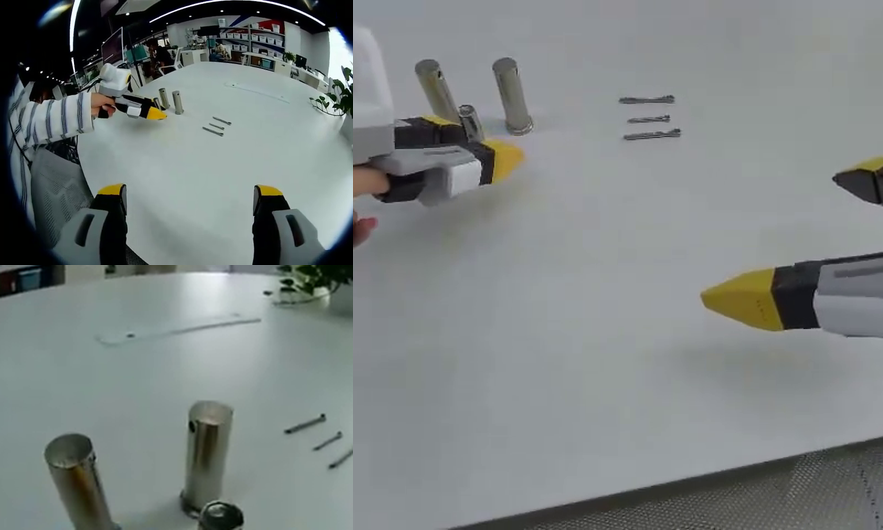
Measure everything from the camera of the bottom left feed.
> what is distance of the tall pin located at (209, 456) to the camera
about 0.128 m
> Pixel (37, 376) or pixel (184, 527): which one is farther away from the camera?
pixel (37, 376)
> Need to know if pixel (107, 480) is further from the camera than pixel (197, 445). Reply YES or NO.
YES
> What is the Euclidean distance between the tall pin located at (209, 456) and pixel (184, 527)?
about 0.047 m
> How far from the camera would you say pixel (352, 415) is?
about 0.242 m
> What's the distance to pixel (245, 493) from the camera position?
about 0.163 m
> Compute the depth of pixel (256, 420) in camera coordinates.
about 0.231 m
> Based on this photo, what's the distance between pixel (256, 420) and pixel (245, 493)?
about 0.083 m
